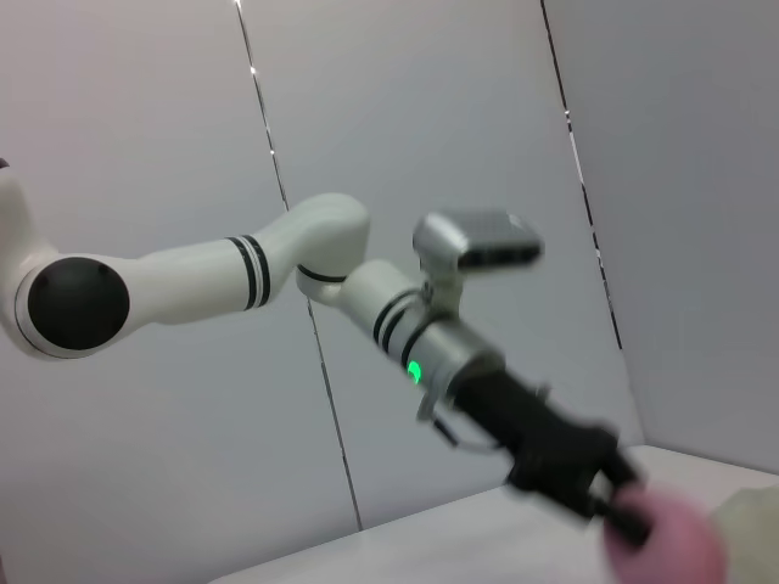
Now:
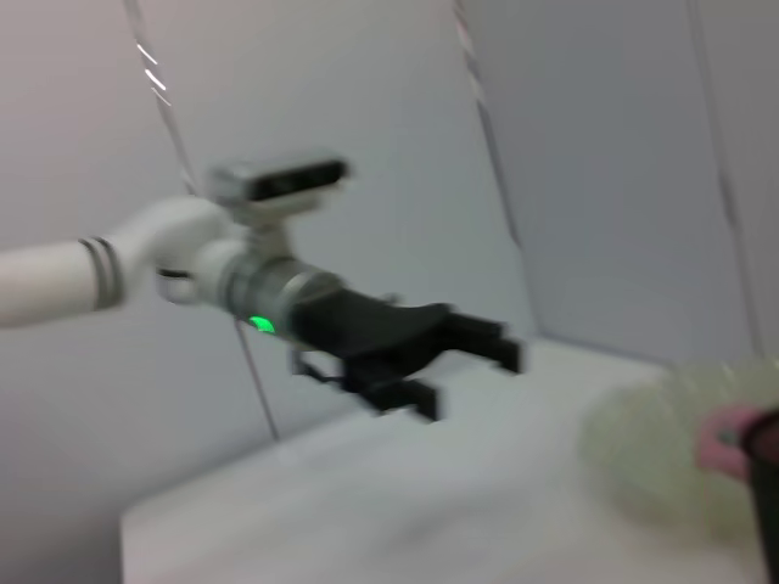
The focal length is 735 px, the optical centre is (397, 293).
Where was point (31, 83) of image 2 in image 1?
[165, 158]
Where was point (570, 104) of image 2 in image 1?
[687, 194]
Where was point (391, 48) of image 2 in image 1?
[501, 141]
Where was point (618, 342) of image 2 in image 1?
[739, 449]
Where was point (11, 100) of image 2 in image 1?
[145, 172]
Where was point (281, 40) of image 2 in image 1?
[397, 130]
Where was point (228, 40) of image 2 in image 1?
[347, 128]
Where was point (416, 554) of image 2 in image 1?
out of view
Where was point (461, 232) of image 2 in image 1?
[565, 325]
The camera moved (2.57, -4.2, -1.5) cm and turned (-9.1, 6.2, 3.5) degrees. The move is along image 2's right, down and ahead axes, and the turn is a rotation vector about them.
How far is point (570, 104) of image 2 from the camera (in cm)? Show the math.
Same point in image 1: (687, 194)
Lens distortion: small
Corrected for the turn = (687, 194) rotated by (9.1, -6.2, -3.5) degrees = (597, 62)
Disparity in y = 62 − 104 = -42 px
Pixels from centre = 62 − 293 = -231 px
Depth = (focal length × move down − pixels from centre × move ahead) ÷ disparity = (735 × (-4.2) − (-231) × (-1.5)) ÷ (-42) = (-3087 − 346.5) ÷ (-42) = -3433.5 ÷ (-42) = 81.8 cm
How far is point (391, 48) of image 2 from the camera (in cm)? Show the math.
Same point in image 1: (501, 141)
Lens distortion: small
Corrected for the turn = (501, 141) rotated by (9.1, -6.2, -3.5) degrees = (410, 12)
Disparity in y = 12 − 48 = -36 px
Pixels from centre = 12 − 293 = -281 px
Depth = (focal length × move down − pixels from centre × move ahead) ÷ disparity = (735 × (-4.2) − (-281) × (-1.5)) ÷ (-36) = (-3087 − 421.5) ÷ (-36) = -3508.5 ÷ (-36) = 97.5 cm
